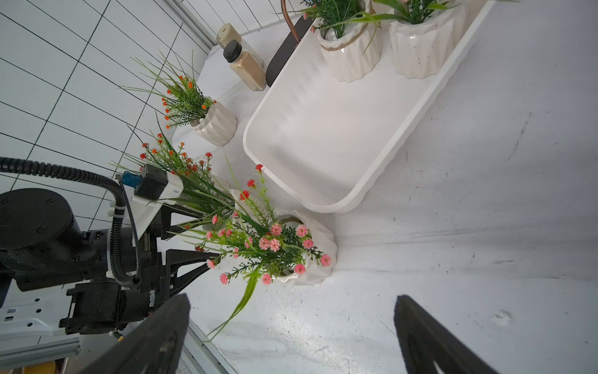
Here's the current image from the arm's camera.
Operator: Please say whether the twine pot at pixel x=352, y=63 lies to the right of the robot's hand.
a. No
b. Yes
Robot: b. Yes
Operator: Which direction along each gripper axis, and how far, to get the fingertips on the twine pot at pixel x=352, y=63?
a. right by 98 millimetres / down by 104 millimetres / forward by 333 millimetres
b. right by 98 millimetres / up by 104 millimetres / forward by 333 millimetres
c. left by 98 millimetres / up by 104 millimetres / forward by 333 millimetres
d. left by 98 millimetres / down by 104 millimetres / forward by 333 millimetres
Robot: b. right by 98 millimetres / up by 104 millimetres / forward by 333 millimetres
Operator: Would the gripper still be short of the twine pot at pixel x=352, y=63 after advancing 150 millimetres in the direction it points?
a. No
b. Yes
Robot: b. Yes
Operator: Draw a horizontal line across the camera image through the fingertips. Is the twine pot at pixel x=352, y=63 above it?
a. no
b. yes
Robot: b. yes
